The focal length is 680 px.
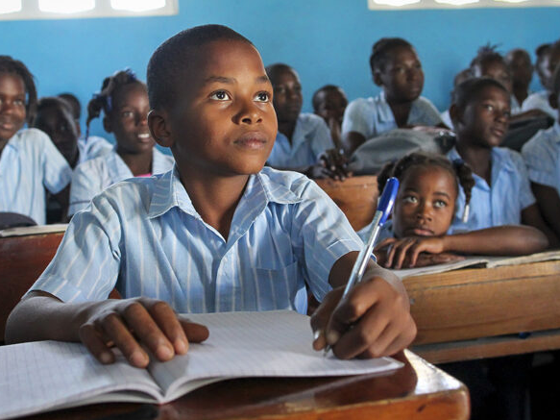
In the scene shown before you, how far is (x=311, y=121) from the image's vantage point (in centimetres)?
379

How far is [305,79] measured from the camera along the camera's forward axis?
5.23 m

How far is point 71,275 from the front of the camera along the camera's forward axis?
0.93 m

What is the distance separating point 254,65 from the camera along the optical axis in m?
1.03

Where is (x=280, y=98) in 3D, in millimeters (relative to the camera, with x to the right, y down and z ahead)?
(5, -587, 3584)

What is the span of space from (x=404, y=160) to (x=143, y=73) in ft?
10.8

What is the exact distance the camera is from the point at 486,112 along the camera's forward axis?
8.38ft

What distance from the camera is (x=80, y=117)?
4.72 metres

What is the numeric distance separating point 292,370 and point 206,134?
1.80 ft

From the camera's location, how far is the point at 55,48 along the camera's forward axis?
464 centimetres

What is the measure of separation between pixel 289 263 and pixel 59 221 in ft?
6.86

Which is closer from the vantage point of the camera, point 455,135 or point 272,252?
point 272,252

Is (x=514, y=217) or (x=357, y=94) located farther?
(x=357, y=94)

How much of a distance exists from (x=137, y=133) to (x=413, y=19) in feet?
10.7

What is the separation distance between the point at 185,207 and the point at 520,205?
1.73m

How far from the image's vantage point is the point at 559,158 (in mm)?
2648

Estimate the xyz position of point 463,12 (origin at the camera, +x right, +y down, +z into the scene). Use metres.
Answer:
(1.47, -1.59, 5.50)

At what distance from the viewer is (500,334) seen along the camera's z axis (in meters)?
1.67

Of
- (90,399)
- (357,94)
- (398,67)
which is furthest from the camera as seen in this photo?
(357,94)

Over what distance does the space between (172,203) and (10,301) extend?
84 centimetres

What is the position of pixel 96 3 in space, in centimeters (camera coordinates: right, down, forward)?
(-128, -144, 473)

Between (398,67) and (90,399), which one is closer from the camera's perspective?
(90,399)

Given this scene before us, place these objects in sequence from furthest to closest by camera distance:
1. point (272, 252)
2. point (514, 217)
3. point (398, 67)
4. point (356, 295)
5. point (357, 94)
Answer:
point (357, 94), point (398, 67), point (514, 217), point (272, 252), point (356, 295)
